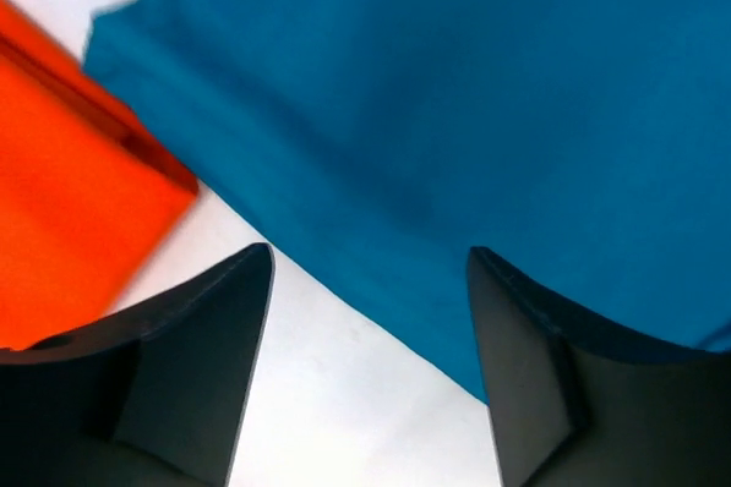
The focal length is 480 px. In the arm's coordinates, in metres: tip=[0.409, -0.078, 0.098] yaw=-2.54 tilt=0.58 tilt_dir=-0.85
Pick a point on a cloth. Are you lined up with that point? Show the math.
Cloth: pixel (407, 82)
Spot straight below the gripper: (388, 191)
Offset right in the picture ≈ 0.008 m
Offset up in the picture ≈ 0.048 m
Picture right, in the arm's axes = (cos(yaw), sin(yaw)) = (cos(-2.54), sin(-2.54)) = (-0.824, -0.566)
Picture up, in the arm's axes = (-sin(yaw), cos(yaw)) = (0.566, -0.824)
Move = offset right × picture right + offset up × picture up = 0.008 × (-0.824, -0.566) + 0.048 × (0.566, -0.824) = (0.021, -0.044) m
Goal = tip + move = (0.409, -0.078) + (0.021, -0.044) = (0.430, -0.122) m
Distance to move = √(0.021² + (-0.044)²) = 0.049 m
Lined up (within 0.02 m)? 0.049 ≥ 0.02, so no
